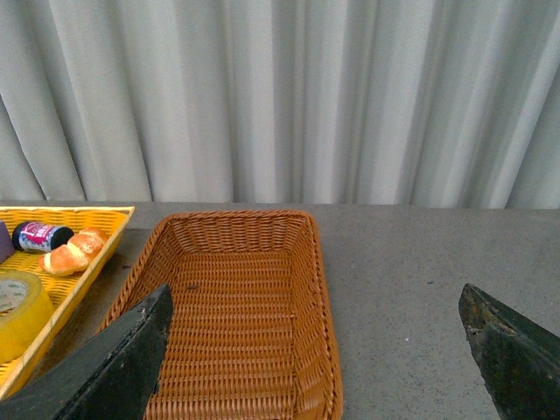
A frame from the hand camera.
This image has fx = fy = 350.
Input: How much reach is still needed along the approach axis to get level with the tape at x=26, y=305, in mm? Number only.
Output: 205
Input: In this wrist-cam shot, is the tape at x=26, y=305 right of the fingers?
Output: no
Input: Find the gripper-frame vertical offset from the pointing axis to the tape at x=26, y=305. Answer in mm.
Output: 211 down
